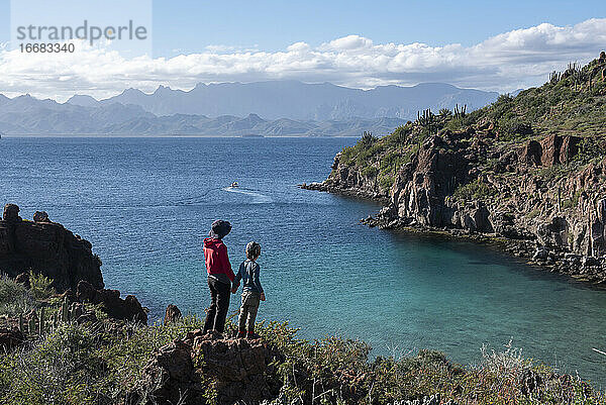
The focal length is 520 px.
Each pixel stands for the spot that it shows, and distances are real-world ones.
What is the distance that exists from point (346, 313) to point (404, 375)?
16.4m

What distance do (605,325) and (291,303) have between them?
1659cm

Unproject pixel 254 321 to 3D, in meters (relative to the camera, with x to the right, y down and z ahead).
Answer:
(-0.89, 2.17, 9.48)

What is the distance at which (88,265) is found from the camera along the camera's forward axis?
28719 mm

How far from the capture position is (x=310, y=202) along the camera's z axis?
69.8 metres

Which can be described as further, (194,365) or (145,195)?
(145,195)

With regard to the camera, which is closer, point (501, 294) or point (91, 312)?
point (91, 312)

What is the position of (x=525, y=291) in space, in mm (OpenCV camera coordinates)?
(13849, 5527, 32406)

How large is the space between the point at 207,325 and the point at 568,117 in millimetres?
59576

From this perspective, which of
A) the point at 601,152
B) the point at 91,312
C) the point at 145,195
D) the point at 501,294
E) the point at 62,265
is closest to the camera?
the point at 91,312

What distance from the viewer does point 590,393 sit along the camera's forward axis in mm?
11773

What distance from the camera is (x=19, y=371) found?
8.98m

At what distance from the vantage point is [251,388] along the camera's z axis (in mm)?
8688

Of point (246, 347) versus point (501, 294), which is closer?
point (246, 347)

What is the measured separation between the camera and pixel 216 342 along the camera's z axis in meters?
8.73

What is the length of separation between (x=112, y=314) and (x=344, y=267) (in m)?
20.0

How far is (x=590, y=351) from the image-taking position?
77.9 feet

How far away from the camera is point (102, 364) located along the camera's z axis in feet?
33.8

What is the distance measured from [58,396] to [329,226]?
44973 millimetres

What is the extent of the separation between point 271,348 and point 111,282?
90.3ft

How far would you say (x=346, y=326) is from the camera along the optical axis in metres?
27.0

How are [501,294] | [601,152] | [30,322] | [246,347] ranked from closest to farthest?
[246,347] < [30,322] < [501,294] < [601,152]

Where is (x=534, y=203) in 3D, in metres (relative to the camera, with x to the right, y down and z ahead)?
(19.22, 0.08, 43.22)
